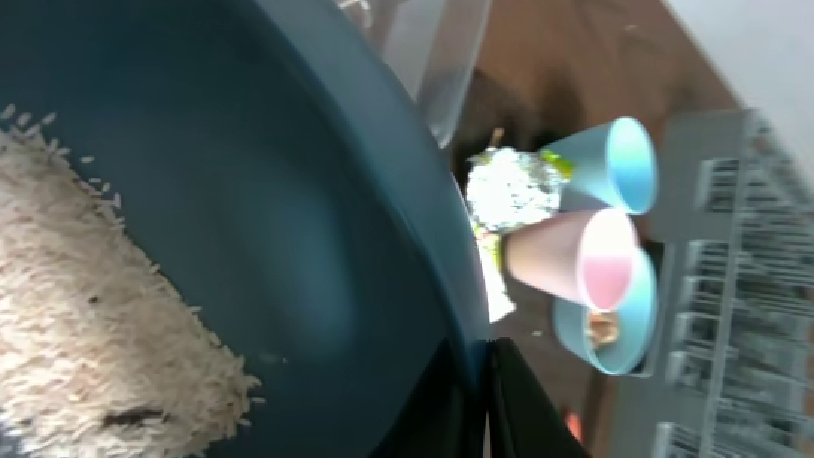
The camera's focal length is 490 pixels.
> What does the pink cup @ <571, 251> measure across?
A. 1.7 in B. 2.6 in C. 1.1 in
B. 2.6 in
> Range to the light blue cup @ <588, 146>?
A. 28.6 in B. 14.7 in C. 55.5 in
B. 14.7 in
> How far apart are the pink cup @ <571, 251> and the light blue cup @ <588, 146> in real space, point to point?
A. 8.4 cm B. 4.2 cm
A. 8.4 cm
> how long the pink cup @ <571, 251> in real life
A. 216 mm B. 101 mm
B. 101 mm
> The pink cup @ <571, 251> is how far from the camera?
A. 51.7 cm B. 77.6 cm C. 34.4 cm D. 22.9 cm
C. 34.4 cm
